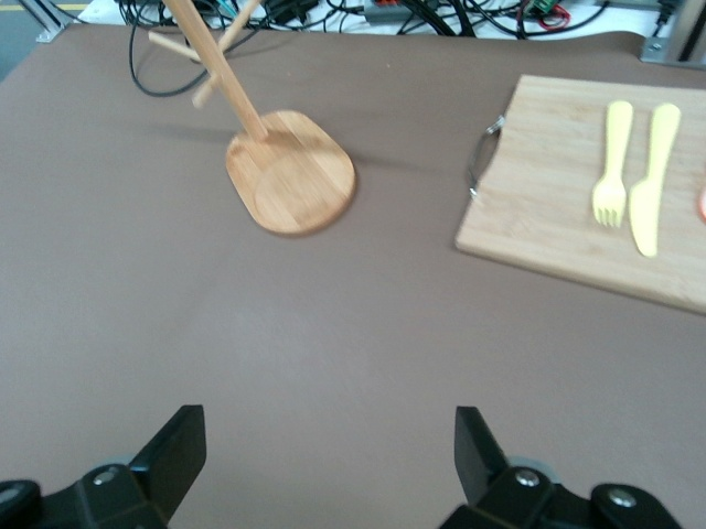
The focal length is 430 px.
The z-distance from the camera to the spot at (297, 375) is 41.6 centimeters.
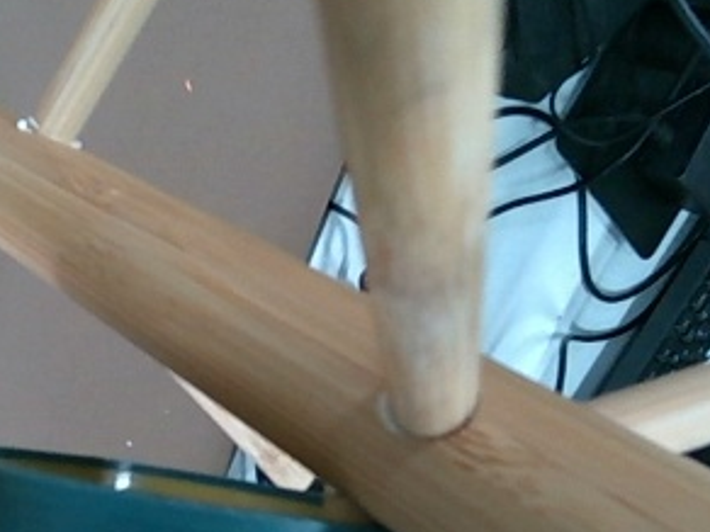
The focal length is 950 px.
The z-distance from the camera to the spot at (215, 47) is 36.8 centimeters.
